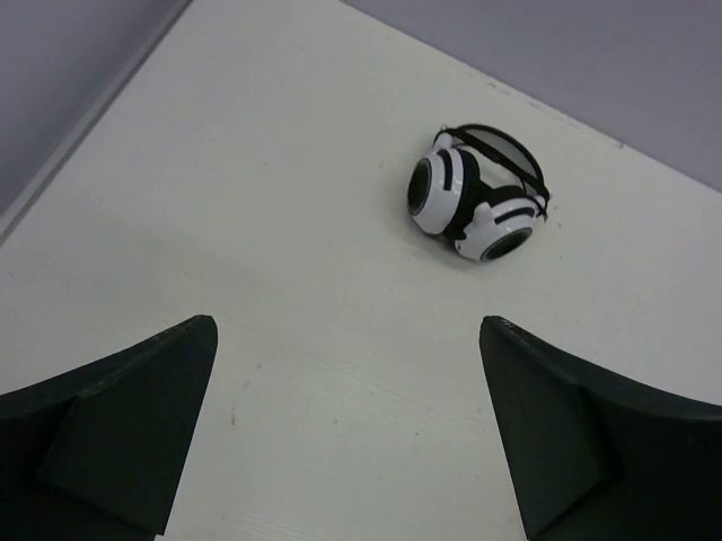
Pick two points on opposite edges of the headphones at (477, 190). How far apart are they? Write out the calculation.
Real span ≈ 13.7 cm
Edge pixels: (426, 156), (532, 227)
Apparent span = sqrt((532 - 426)^2 + (227 - 156)^2) = 128 px
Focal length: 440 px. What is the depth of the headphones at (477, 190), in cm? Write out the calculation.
Depth = focal length * real span / apparent span = 440 * 13.7 / 128 = 47.1 cm
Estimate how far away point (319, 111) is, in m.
0.555
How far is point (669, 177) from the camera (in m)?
0.680
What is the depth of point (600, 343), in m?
0.541
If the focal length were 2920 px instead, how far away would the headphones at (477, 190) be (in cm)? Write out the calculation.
Depth = focal length * real span / apparent span = 2920 * 13.7 / 128 = 312.5 cm
